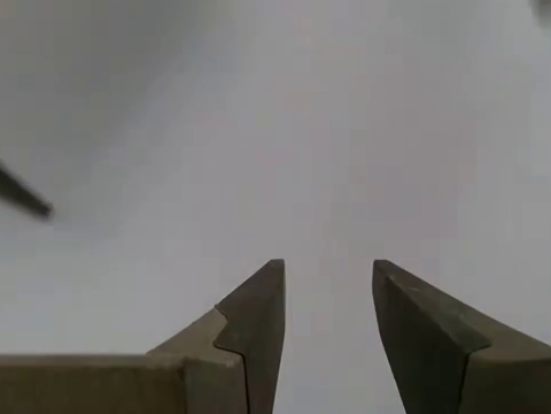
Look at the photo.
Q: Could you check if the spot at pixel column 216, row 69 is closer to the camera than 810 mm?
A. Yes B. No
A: A.
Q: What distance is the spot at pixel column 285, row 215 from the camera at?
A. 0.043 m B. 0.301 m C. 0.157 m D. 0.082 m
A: B.
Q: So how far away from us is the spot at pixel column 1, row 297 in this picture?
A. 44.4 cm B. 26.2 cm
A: B.
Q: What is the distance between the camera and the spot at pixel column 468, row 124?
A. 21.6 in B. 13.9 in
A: B.
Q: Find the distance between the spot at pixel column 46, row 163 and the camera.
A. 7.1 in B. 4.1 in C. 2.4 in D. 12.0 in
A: D.
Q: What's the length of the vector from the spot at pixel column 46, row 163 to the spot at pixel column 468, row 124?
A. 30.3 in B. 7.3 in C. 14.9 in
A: C.
